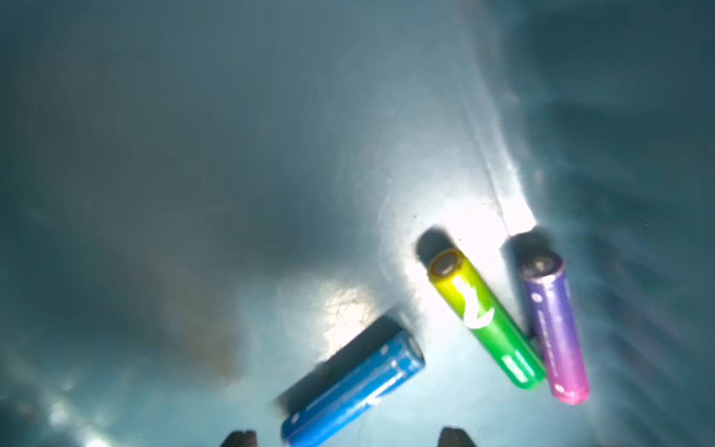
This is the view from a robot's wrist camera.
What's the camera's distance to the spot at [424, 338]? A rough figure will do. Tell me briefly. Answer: Roughly 107mm.
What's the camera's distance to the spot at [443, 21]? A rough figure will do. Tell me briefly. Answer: Roughly 78mm.
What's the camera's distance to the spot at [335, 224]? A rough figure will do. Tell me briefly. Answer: Roughly 92mm.
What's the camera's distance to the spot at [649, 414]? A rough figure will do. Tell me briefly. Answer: Roughly 110mm.
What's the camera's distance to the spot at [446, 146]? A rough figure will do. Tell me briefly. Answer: Roughly 87mm.
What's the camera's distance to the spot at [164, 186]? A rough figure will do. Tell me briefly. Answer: Roughly 86mm.
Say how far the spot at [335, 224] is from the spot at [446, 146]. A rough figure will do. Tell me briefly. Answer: Roughly 30mm.
